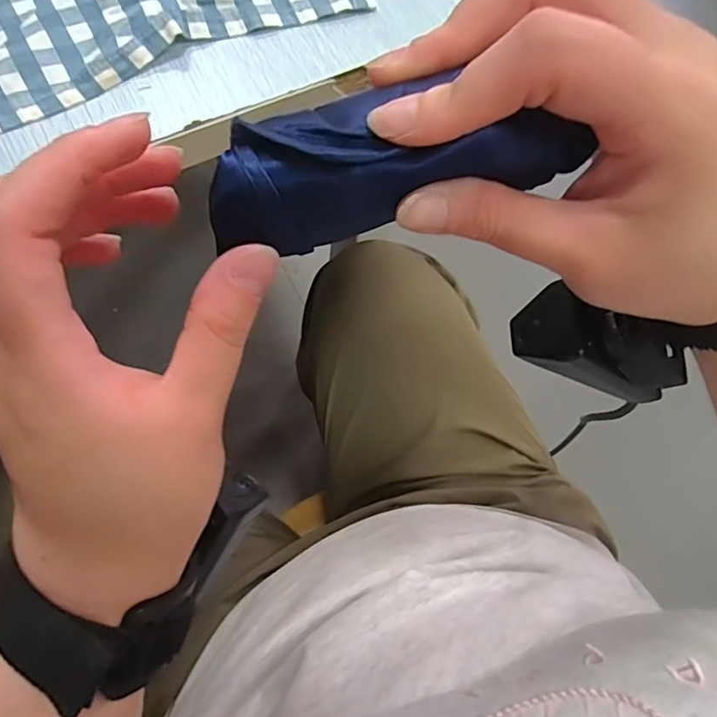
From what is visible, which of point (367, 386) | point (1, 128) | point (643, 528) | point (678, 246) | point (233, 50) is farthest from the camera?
point (643, 528)

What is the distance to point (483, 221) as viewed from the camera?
149mm

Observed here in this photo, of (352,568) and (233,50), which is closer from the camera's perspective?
(233,50)

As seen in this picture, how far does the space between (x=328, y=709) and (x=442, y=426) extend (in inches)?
8.79

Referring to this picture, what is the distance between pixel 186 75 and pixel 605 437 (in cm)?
58.0

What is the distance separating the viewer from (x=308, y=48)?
0.285 m

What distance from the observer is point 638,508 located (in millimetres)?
631

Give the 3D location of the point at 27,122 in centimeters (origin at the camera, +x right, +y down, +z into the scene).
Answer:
(-15.8, -11.3, 25.3)

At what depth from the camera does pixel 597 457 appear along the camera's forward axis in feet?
2.128

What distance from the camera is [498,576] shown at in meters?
0.306

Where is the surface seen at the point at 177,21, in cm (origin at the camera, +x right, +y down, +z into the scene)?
(-9.2, -17.1, 26.7)

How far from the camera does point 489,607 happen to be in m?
0.279

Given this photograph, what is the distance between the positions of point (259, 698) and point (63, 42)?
365 mm

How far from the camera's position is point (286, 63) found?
0.279 m

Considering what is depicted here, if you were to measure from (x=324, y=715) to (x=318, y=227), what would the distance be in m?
0.230

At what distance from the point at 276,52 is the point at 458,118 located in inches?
7.78

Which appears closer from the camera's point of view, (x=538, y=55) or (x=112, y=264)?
(x=538, y=55)

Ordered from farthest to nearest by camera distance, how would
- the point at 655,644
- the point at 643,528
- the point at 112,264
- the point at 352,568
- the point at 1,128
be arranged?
1. the point at 643,528
2. the point at 352,568
3. the point at 1,128
4. the point at 655,644
5. the point at 112,264

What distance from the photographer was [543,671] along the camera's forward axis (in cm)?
21.0

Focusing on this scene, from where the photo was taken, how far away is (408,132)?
0.437ft

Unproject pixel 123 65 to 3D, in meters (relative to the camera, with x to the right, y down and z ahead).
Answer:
(-0.117, -0.146, 0.264)

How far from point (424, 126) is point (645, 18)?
61 mm

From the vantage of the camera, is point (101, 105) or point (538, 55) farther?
point (101, 105)
